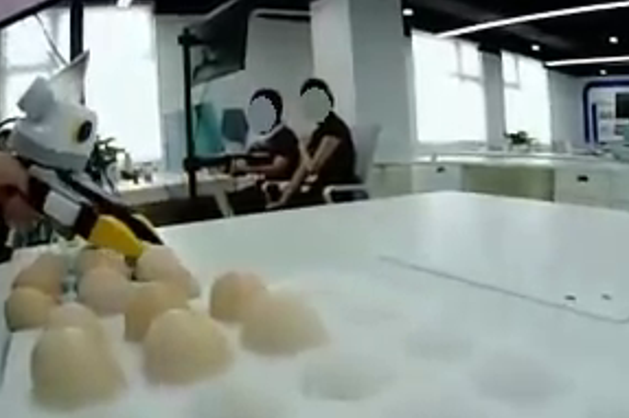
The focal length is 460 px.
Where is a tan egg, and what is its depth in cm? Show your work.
Pixel: (185, 346)
Endpoints: (145, 346), (231, 346)
Apparent span = 231 - 145 = 86 px
Physical span ≈ 4.0 cm
Distance from the camera = focal length * physical span / apparent span = 460 * 4.0 / 86 = 21.4 cm
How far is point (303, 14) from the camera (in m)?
5.077
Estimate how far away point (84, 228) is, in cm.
35.3
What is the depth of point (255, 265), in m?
0.523
